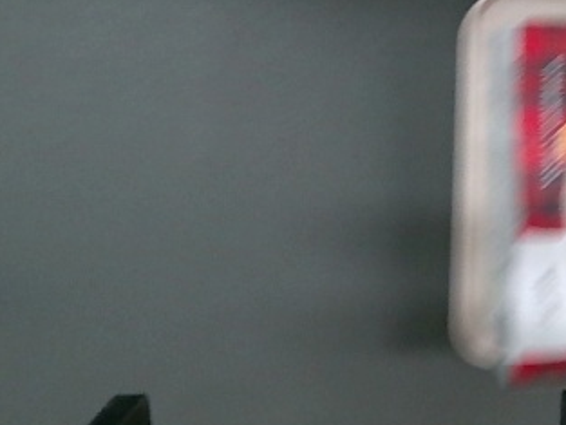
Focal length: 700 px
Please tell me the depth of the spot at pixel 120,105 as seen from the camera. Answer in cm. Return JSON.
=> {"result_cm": 49}
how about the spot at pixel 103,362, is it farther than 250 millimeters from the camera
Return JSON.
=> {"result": true}
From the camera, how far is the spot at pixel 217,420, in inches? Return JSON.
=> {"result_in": 21}
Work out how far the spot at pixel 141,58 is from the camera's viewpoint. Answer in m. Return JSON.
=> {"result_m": 0.48}
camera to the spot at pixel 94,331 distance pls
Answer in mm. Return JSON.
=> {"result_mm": 517}
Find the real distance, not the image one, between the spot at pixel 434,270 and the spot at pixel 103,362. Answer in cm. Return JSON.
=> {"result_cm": 24}
